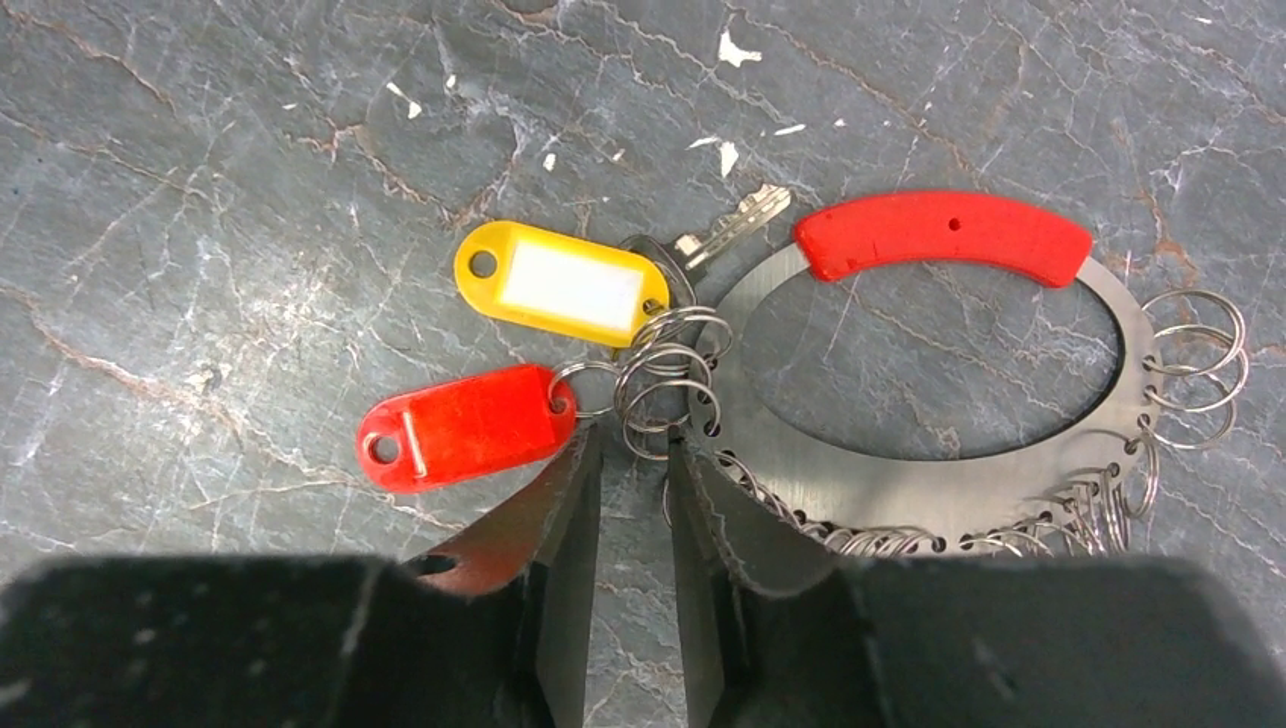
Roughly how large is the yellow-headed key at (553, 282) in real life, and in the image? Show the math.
Real span ≈ 4.7 cm
Endpoints: (455, 257), (659, 310)
Span in the image = √((659 − 455)² + (310 − 257)²) = 211 px
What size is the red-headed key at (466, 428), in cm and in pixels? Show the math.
Real span ≈ 4.9 cm
Endpoints: (359, 457), (574, 399)
Span in the image = √((574 − 359)² + (457 − 399)²) = 223 px
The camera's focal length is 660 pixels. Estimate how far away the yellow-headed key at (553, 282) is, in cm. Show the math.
Distance = focal length × real span / span in the image = 660 × 4.7 / 211 = 14.7 cm
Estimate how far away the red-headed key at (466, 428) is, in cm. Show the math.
Distance = focal length × real span / span in the image = 660 × 4.9 / 223 = 14.5 cm
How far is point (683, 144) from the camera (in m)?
0.155
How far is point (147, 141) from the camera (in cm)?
13.5
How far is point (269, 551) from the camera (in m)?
0.144
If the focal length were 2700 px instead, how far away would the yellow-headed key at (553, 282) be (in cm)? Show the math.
Distance = focal length × real span / span in the image = 2700 × 4.7 / 211 = 60.1 cm
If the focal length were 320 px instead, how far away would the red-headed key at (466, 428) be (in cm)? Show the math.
Distance = focal length × real span / span in the image = 320 × 4.9 / 223 = 7.0 cm
